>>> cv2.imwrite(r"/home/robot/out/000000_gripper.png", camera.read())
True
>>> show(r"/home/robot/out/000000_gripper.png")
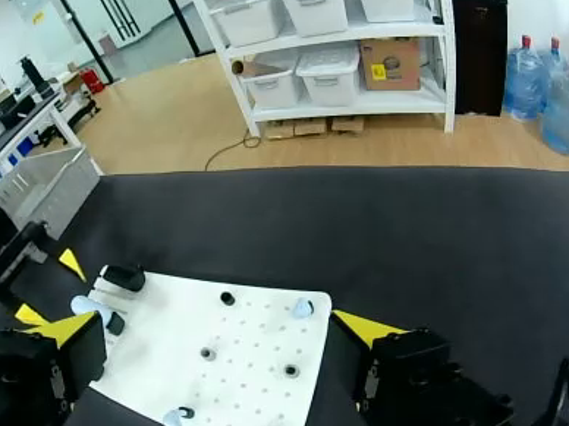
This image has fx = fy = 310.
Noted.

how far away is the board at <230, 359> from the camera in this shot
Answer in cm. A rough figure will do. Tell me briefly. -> It's roughly 26 cm from the lens.
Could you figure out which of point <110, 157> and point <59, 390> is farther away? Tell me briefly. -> Point <110, 157> is further.
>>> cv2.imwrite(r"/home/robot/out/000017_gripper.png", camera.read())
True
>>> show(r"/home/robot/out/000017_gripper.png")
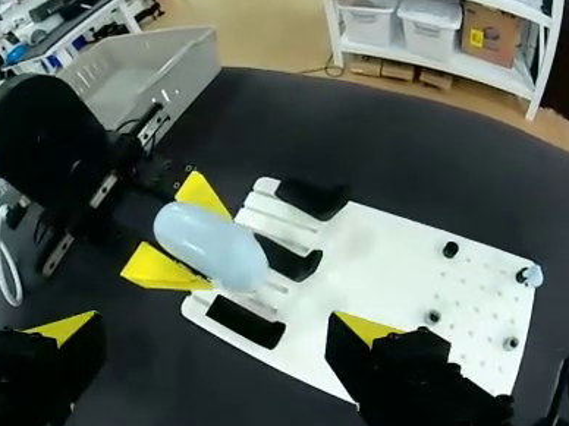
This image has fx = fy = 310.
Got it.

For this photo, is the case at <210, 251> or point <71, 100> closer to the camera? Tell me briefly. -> The closer one is the case at <210, 251>.
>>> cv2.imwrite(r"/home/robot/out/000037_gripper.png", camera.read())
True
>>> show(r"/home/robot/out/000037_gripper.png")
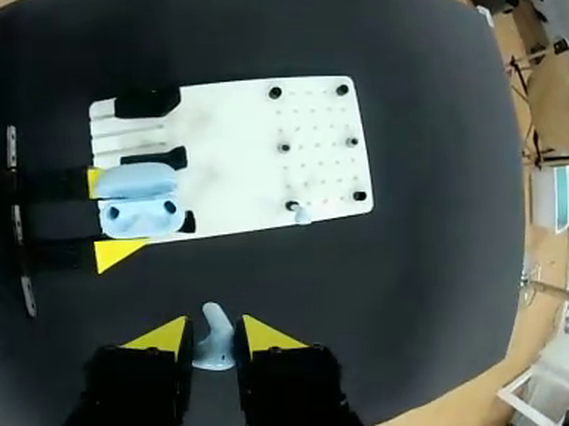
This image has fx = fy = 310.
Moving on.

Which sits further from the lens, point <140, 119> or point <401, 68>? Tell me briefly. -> Point <401, 68> is farther.
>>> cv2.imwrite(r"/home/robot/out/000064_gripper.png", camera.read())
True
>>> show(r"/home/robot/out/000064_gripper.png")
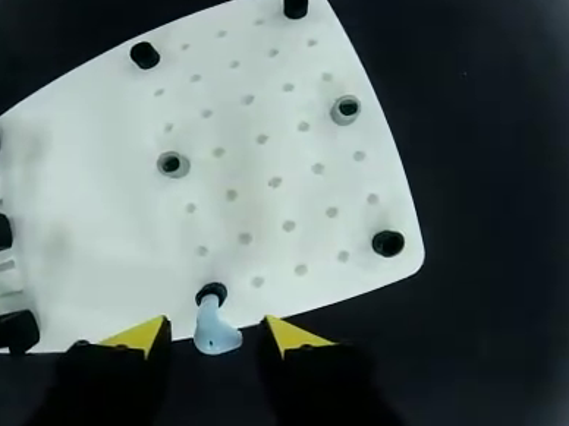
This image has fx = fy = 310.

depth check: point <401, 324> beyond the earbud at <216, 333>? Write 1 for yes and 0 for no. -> 1
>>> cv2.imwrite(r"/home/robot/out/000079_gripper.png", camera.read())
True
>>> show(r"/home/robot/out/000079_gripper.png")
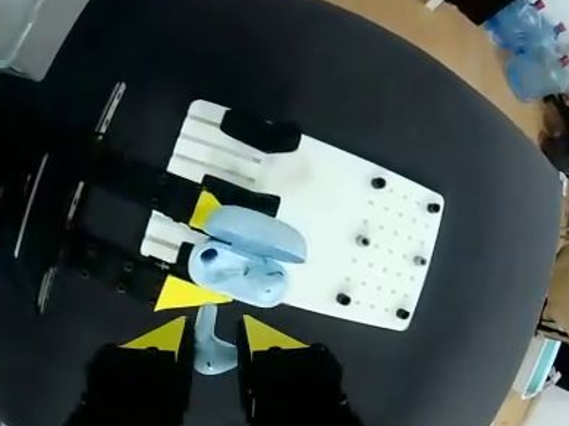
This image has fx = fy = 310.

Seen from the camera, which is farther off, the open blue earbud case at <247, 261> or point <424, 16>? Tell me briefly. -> Point <424, 16> is more distant.
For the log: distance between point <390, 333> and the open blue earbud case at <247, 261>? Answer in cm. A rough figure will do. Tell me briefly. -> Just about 26 cm.
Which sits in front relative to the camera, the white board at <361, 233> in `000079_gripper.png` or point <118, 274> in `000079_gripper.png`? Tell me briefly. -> Point <118, 274> in `000079_gripper.png`, it seems.
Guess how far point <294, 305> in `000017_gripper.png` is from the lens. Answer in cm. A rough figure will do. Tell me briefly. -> It's 24 cm away.
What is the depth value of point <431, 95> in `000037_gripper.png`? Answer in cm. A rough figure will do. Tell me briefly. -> 37 cm from the camera.
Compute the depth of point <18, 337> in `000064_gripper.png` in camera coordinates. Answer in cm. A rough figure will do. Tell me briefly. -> Depth: 11 cm.
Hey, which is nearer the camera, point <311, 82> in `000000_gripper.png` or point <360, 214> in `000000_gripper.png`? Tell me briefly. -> Point <360, 214> in `000000_gripper.png` sits closer.
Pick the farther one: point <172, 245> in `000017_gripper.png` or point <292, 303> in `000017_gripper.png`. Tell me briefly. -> The more distant is point <292, 303> in `000017_gripper.png`.
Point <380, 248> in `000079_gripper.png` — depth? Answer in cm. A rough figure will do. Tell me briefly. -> Roughly 31 cm.
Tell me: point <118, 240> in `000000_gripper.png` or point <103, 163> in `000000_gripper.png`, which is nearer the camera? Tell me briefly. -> I'd say point <118, 240> in `000000_gripper.png`.
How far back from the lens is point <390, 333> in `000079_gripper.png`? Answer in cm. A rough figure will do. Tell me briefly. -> Somewhere near 32 cm.
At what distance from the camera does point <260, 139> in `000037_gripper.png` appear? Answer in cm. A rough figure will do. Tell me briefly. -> 31 cm.
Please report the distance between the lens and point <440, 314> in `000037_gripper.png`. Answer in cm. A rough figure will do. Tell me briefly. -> Roughly 40 cm.
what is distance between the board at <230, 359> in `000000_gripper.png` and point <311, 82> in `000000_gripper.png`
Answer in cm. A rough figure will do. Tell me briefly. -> That's roughly 144 cm.
